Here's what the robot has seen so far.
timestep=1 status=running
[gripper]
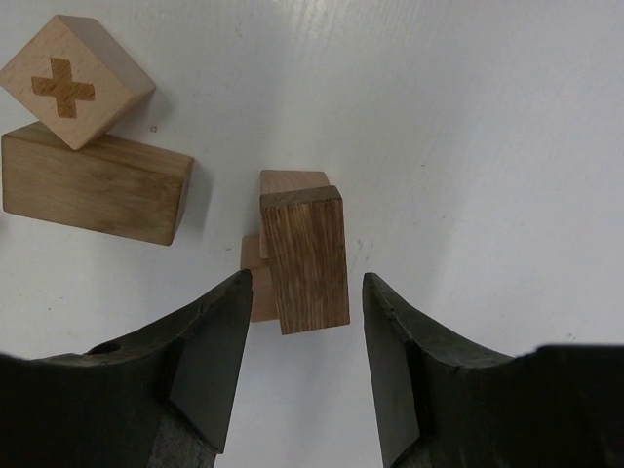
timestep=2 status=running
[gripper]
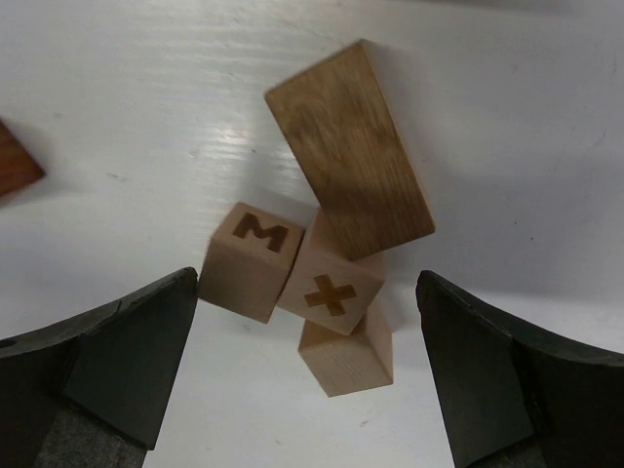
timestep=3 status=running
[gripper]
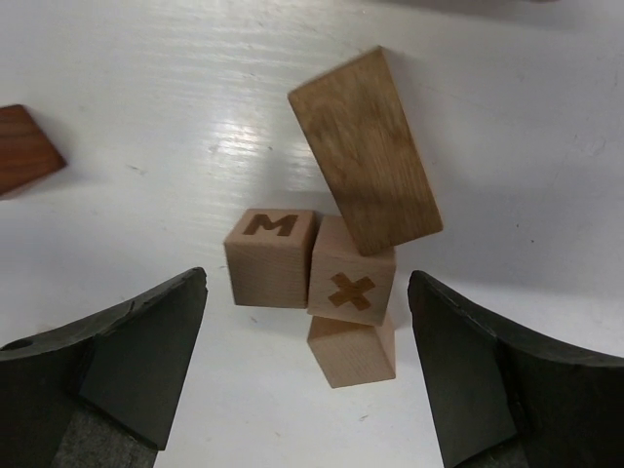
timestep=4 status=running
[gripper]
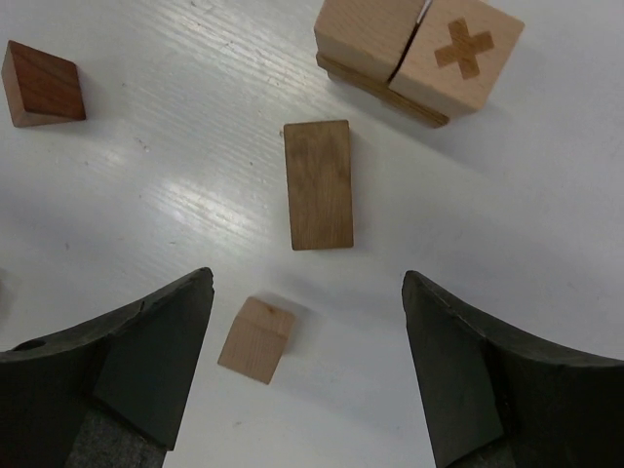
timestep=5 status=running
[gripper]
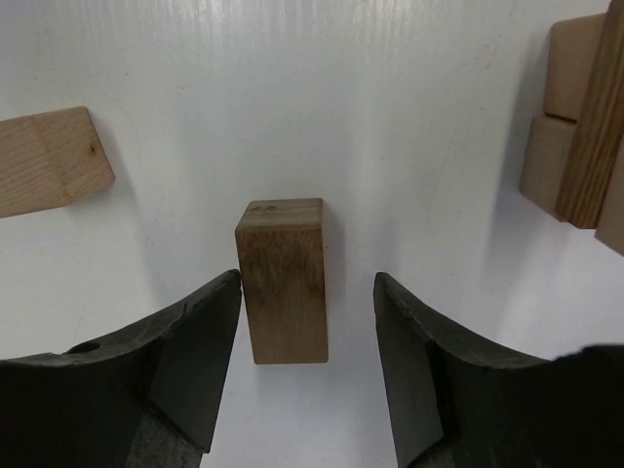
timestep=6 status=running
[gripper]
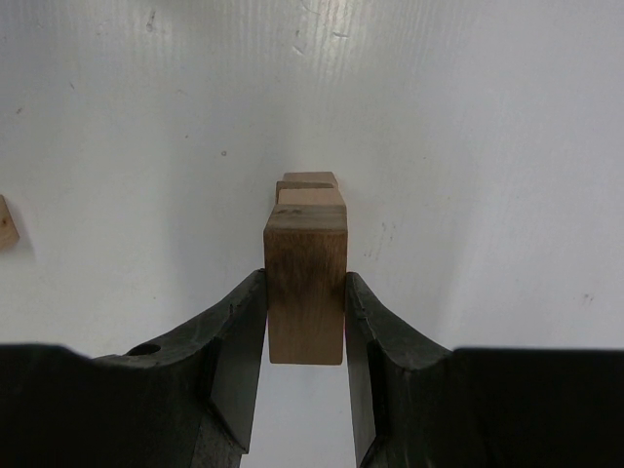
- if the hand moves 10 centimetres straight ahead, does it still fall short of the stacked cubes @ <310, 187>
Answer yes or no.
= No.
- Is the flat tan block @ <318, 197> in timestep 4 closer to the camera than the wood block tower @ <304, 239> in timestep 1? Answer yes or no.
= No.
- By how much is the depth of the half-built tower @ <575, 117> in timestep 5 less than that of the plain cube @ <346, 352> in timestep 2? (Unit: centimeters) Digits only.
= 3.1
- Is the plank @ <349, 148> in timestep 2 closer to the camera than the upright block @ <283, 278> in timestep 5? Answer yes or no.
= Yes.
